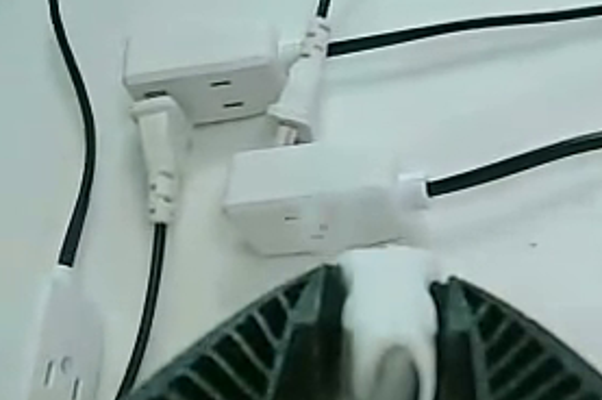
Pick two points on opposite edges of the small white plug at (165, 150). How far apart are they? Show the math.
True span: about 3.6 cm
Opposite edges: (156, 96), (176, 207)
Apparent span = sqrt((176 - 156)^2 + (207 - 96)^2) = 113 px
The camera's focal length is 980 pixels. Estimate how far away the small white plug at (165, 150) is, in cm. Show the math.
Distance from the camera = focal length * true span / apparent span = 980 * 3.6 / 113 = 31.2 cm
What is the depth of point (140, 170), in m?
0.322
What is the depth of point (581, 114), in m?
0.288
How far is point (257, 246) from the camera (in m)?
0.285
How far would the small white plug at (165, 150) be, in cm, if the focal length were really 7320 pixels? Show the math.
Distance from the camera = focal length * true span / apparent span = 7320 * 3.6 / 113 = 233.2 cm
